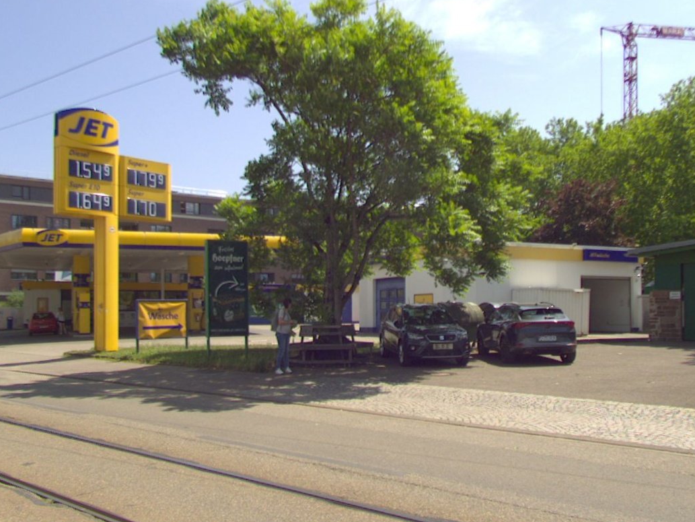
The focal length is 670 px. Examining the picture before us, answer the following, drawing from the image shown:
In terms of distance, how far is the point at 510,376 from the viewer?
14.5 meters

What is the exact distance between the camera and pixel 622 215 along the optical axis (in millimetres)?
46090

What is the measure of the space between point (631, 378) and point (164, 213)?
16.9 metres

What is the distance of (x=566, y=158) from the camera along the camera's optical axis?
5378cm

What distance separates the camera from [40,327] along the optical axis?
40926 millimetres

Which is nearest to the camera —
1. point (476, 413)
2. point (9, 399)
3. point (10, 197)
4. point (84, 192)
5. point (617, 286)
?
point (476, 413)

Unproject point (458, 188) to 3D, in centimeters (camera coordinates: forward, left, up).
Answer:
(1371, -225, 141)

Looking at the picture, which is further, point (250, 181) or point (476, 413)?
point (250, 181)

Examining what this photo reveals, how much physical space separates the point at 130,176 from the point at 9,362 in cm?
757

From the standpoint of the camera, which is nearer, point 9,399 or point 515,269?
point 9,399

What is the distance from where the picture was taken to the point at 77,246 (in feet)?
112

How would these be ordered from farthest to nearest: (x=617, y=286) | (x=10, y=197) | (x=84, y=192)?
1. (x=10, y=197)
2. (x=617, y=286)
3. (x=84, y=192)

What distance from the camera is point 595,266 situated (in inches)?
1407

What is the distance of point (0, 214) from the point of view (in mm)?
78369

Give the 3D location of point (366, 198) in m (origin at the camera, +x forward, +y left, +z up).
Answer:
(18.53, -0.52, 1.66)

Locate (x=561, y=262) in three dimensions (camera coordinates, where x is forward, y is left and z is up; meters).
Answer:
(34.77, -11.05, -0.10)

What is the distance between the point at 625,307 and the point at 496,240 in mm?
23598

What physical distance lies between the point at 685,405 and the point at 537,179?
1045 cm

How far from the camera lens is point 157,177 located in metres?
24.1

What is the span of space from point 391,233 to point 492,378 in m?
8.95

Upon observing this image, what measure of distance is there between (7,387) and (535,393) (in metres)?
11.0

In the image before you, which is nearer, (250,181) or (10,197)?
(250,181)

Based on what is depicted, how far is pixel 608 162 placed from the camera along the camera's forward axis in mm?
51047
